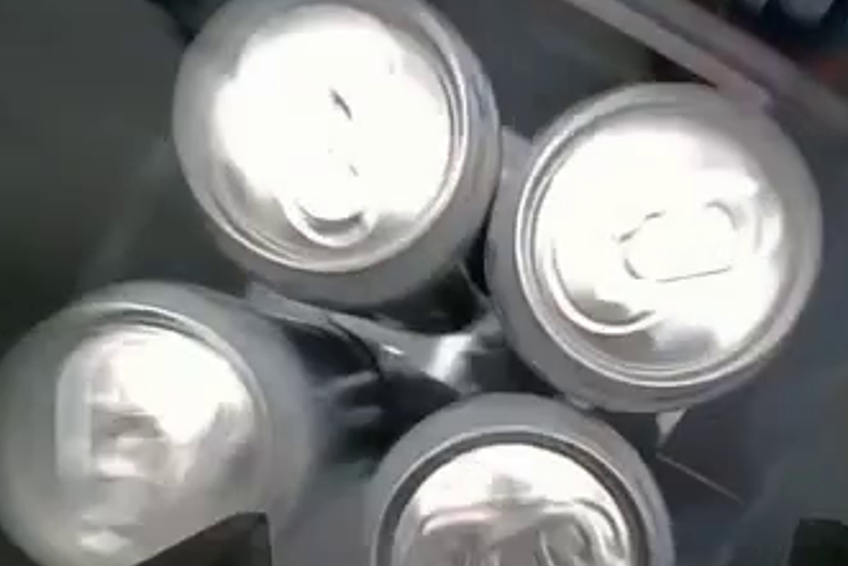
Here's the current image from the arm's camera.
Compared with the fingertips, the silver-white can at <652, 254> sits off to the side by 2.5 cm to the right.
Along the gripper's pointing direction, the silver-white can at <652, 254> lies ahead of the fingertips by 5.6 cm.
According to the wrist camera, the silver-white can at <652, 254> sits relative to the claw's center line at 2.7 cm up.
